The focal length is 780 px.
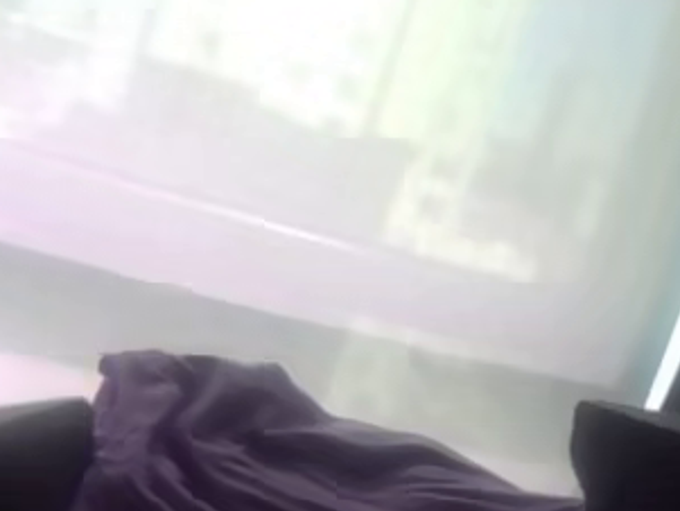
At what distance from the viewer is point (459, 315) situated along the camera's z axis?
2.275ft

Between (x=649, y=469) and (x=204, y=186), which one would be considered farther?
(x=204, y=186)

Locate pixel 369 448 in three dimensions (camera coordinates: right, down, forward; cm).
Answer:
(1.6, 10.5, 41.3)

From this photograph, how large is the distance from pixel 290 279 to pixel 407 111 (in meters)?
0.171

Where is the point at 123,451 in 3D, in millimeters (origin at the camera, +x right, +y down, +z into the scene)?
(-101, 92, 345)

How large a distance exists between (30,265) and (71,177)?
0.081 meters

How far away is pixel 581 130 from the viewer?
2.198 feet

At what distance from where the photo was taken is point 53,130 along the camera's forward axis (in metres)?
0.583

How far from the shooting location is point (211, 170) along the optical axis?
24.31 inches

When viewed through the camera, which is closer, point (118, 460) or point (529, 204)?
point (118, 460)

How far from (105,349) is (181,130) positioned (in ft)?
0.639

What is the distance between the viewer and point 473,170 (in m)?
0.660

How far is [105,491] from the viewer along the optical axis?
31.9cm

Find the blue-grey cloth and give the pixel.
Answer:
(317, 496)

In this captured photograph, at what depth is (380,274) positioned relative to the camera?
2.192 ft

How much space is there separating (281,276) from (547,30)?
314mm

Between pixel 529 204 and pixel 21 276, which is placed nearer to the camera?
pixel 21 276

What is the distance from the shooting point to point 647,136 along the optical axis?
685 millimetres
